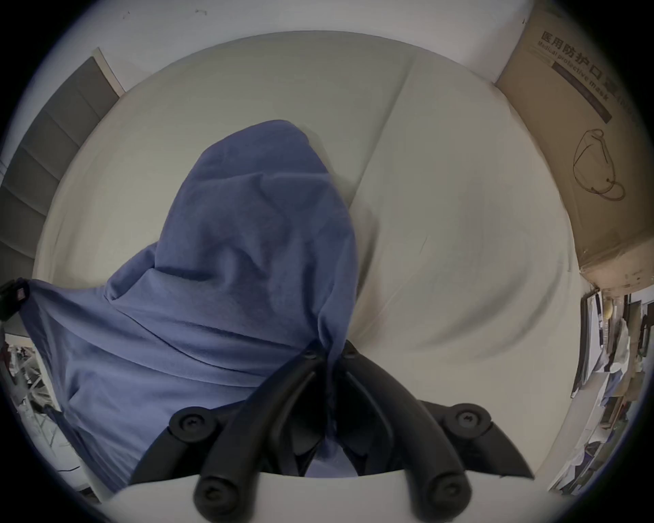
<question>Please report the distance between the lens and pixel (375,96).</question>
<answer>I'd say 148 mm.</answer>
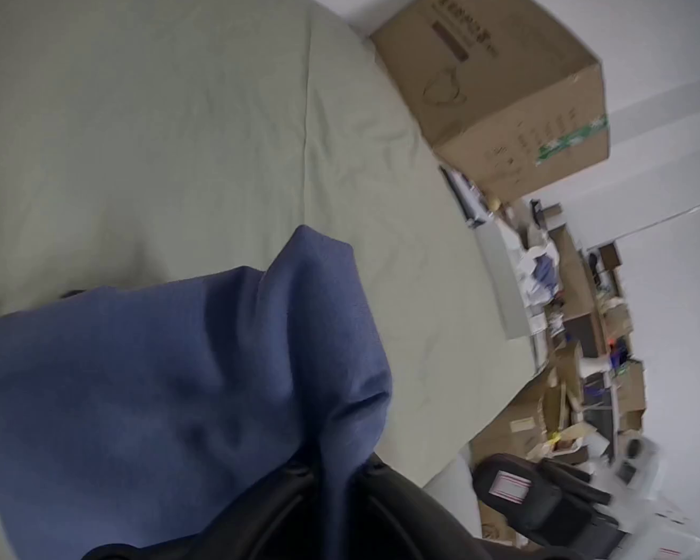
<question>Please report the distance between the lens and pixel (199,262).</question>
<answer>I'd say 195 mm.</answer>
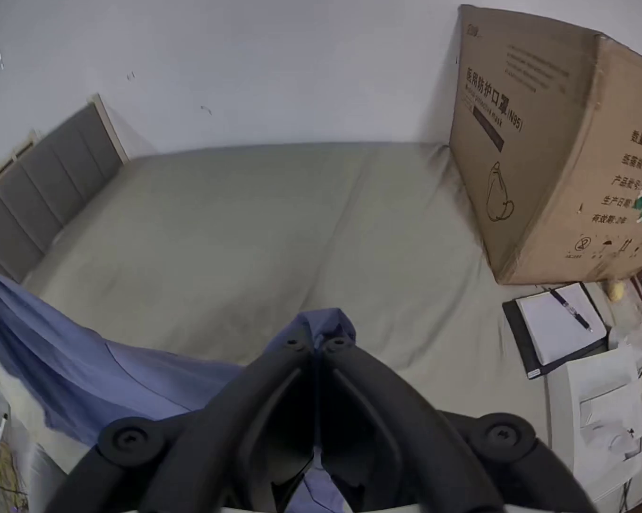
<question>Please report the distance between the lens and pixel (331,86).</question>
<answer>I'd say 766 mm.</answer>
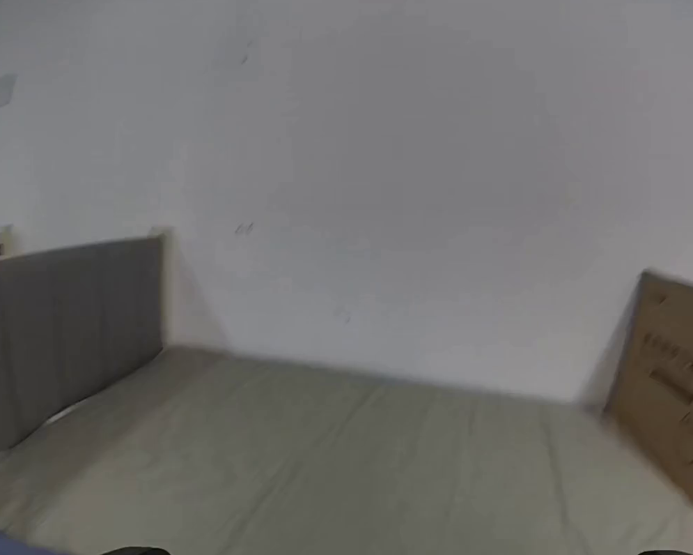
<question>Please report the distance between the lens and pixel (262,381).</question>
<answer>I'd say 1028 mm.</answer>
